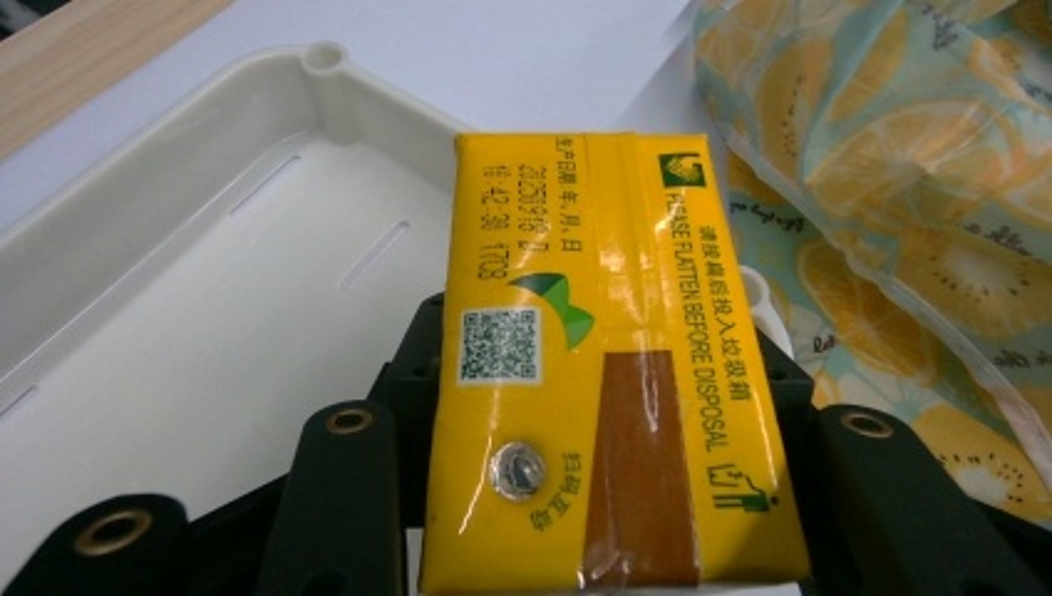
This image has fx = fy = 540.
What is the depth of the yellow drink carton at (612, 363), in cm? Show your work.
True size: about 4.5 cm
Edges: (442, 363), (762, 363)
Apparent size = 762 - 442 = 320 px
Distance = focal length * true size / apparent size = 540 * 4.5 / 320 = 7.6 cm
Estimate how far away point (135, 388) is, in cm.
17.4
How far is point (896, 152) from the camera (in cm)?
14.0
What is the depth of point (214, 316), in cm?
18.6
